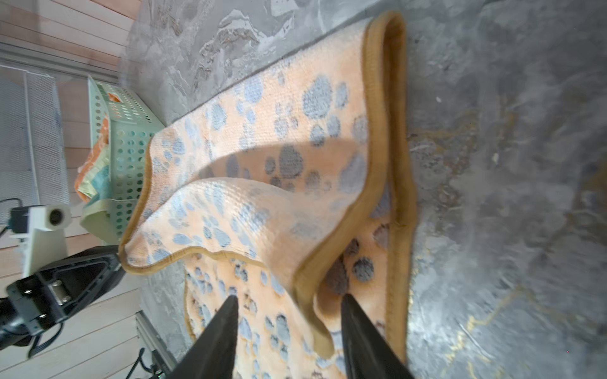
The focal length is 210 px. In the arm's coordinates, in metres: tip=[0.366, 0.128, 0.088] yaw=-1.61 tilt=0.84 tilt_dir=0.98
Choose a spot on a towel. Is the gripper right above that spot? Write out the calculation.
Towel: at (279, 191)
Spot straight below the gripper: (301, 297)
Gap right in the picture ~ -0.049 m
Gap up in the picture ~ 0.042 m
Picture right, in the arm's axes = (cos(yaw), sin(yaw)) = (cos(-1.61), sin(-1.61)) = (-0.039, -0.999)
Picture up, in the arm's axes = (-sin(yaw), cos(yaw)) = (0.999, -0.039)
Move = gap right * picture right + gap up * picture up = -0.049 * (-0.039, -0.999) + 0.042 * (0.999, -0.039) = (0.044, 0.047) m
New position = tip + move = (0.366, 0.128) + (0.044, 0.047) = (0.410, 0.175) m
Distance to move = sqrt(0.044**2 + 0.047**2) = 0.064 m
Lined up (within 0.02 m)? 0.064 >= 0.02, so no
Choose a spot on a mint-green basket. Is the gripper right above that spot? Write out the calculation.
Mint-green basket: at (136, 124)
Spot straight below the gripper: (301, 297)
Gap right in the picture ~ -0.358 m
Gap up in the picture ~ 0.128 m
Picture right, in the arm's axes = (cos(yaw), sin(yaw)) = (cos(-1.61), sin(-1.61)) = (-0.039, -0.999)
Picture up, in the arm's axes = (-sin(yaw), cos(yaw)) = (0.999, -0.039)
Move = gap right * picture right + gap up * picture up = -0.358 * (-0.039, -0.999) + 0.128 * (0.999, -0.039) = (0.142, 0.353) m
New position = tip + move = (0.366, 0.128) + (0.142, 0.353) = (0.508, 0.481) m
Distance to move = sqrt(0.142**2 + 0.353**2) = 0.380 m
Lined up (within 0.02 m)? 0.380 >= 0.02, so no
